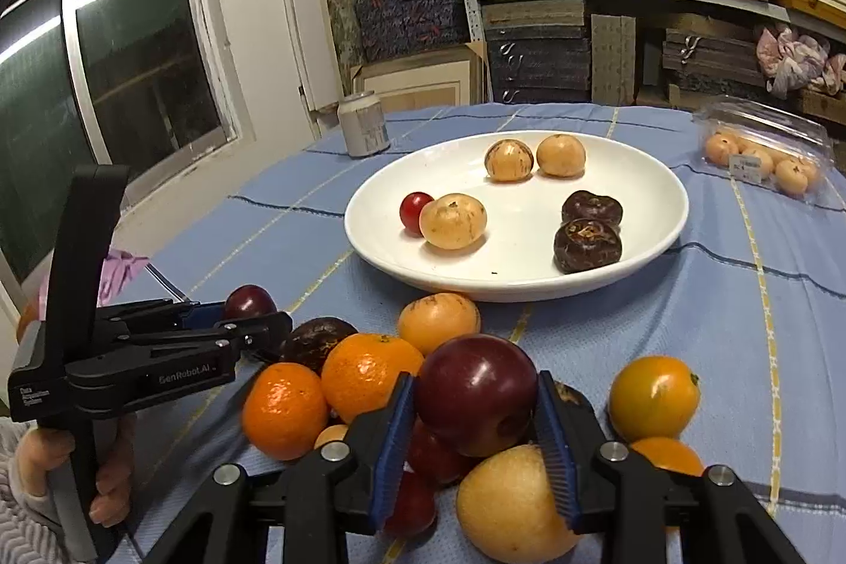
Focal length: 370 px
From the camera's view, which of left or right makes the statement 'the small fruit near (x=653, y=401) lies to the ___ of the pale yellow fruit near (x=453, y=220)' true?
right
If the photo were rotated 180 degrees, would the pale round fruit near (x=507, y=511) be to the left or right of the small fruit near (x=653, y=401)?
right
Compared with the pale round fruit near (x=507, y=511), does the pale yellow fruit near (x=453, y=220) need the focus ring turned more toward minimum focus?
no
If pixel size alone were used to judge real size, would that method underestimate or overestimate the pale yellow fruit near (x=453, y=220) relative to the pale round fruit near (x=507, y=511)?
underestimate
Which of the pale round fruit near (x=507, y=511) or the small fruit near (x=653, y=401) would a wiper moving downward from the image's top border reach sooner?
the small fruit
